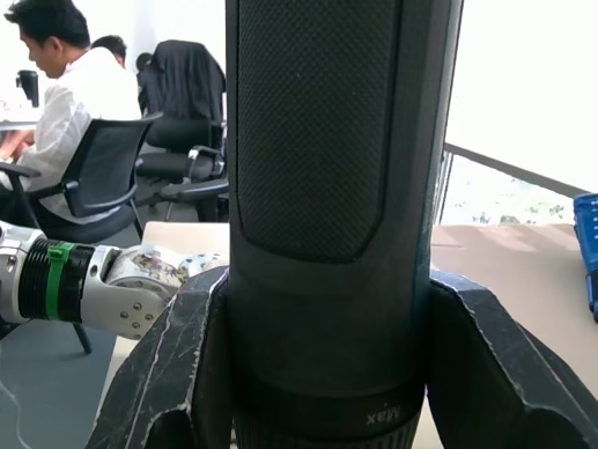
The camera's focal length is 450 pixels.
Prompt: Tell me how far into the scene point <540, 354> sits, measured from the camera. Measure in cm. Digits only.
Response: 6.3

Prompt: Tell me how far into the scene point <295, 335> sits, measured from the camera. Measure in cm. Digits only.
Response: 7.2

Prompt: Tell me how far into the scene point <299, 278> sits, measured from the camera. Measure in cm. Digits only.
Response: 6.8

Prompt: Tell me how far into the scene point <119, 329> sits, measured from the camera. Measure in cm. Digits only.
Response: 32.3

